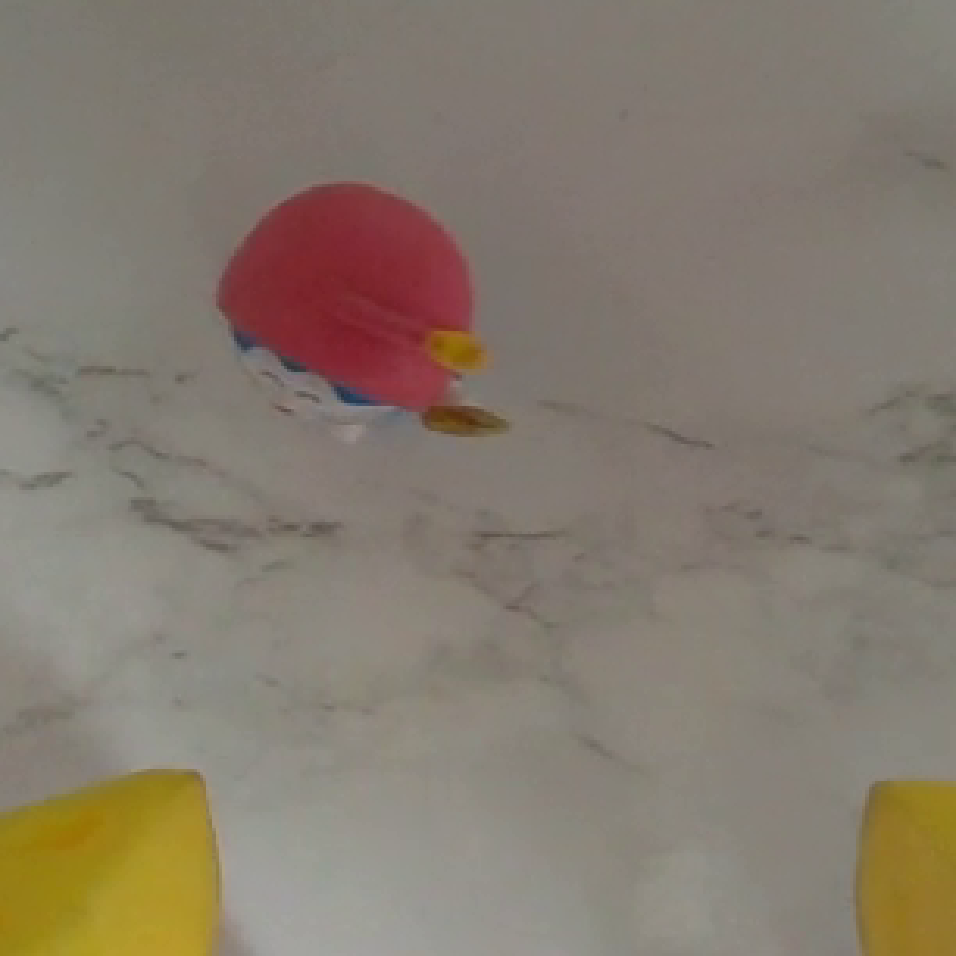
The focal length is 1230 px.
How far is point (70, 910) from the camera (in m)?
0.069
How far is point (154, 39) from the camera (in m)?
0.179
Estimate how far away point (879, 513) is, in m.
0.176
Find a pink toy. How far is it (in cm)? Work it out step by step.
Pixel: (348, 301)
Endpoints: (320, 189), (374, 420)
Apparent span = √((374 − 320)² + (420 − 189)²) = 237 px
True span ≈ 2.7 cm
Depth = focal length × true span / apparent span = 1230 × 2.7 / 237 = 14.0 cm
